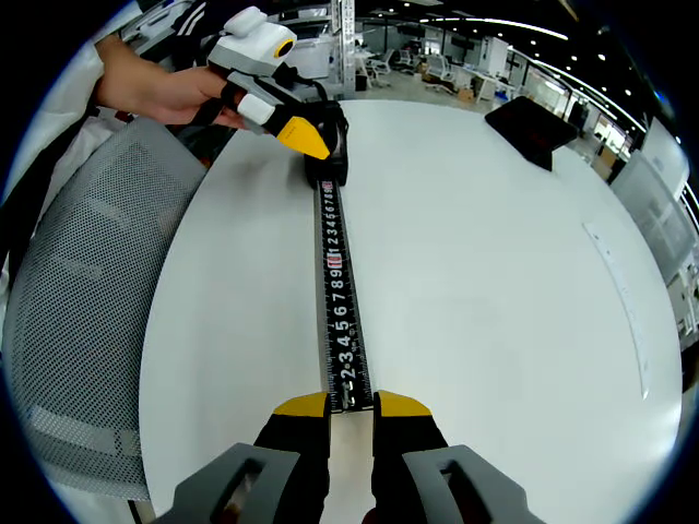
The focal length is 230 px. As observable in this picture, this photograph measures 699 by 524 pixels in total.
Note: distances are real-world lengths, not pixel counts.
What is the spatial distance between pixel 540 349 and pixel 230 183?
1.241ft

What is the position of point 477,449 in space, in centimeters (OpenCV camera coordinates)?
(8.5, 11.6, 10.7)

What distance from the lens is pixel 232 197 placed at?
0.234 metres

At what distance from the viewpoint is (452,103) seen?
248.8cm

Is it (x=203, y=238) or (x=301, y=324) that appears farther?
(x=203, y=238)

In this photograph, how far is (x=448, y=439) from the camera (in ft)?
0.373

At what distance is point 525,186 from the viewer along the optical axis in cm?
25.8

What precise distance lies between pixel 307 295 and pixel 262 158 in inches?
9.12

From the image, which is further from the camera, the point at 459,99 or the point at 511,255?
the point at 459,99

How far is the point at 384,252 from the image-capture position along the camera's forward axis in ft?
0.617

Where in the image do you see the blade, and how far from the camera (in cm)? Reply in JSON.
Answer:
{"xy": [339, 296], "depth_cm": 15.2}

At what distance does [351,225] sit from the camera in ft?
0.668

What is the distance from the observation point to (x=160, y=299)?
16.3 cm

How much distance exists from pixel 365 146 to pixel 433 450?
328 mm

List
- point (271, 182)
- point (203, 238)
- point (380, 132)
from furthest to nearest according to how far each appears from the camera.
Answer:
point (380, 132) > point (271, 182) > point (203, 238)

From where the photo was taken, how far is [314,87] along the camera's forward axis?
0.762 meters

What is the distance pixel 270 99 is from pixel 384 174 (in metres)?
0.156

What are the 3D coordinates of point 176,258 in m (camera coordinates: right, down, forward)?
(-0.182, -0.020, 0.188)

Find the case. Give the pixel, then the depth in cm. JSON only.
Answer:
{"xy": [335, 154], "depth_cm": 21.3}
